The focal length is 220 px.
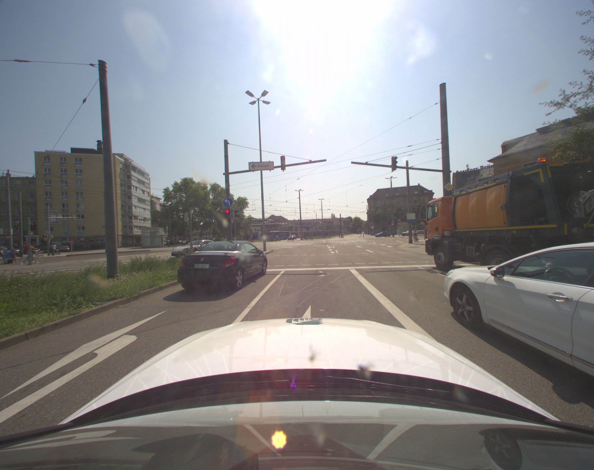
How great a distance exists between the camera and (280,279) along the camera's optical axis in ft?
25.2

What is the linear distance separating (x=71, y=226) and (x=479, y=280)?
7537 cm

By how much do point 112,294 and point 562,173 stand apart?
11358mm

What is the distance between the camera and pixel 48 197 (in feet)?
170

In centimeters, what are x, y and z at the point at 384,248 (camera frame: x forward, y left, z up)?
(2282, -859, -147)

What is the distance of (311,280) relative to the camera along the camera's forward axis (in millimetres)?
7496

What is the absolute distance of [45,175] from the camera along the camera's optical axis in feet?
171

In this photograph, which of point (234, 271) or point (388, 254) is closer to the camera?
point (234, 271)

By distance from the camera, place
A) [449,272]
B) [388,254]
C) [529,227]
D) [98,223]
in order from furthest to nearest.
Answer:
[98,223], [388,254], [529,227], [449,272]

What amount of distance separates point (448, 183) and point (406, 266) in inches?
382

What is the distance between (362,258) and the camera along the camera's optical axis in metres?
14.2

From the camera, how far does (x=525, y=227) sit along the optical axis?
538 centimetres

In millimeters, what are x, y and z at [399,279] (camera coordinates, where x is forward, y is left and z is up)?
(7286, -3233, -1489)

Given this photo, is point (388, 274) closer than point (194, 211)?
Yes

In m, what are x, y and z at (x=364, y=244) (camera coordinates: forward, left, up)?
(29.63, -8.47, -1.36)

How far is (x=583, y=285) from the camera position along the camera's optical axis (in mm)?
2087

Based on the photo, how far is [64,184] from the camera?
52.5 meters

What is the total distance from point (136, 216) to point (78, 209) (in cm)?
1140

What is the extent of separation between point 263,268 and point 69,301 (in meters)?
5.38

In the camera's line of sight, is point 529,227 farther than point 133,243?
No

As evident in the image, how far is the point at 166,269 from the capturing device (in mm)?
7826

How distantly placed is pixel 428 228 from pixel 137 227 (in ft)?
242

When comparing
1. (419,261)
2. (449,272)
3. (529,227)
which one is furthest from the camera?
(419,261)
